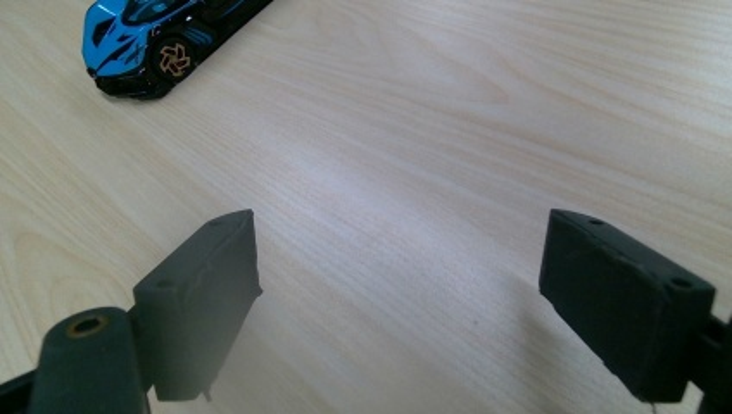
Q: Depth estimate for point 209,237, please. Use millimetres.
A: 80 mm.
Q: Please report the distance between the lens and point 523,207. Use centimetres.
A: 13.3 cm.
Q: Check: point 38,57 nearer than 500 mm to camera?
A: Yes.
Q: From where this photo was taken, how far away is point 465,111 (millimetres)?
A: 157 mm.
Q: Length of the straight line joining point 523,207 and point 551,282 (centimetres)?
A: 5.0 cm.
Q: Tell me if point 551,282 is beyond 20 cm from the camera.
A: No.
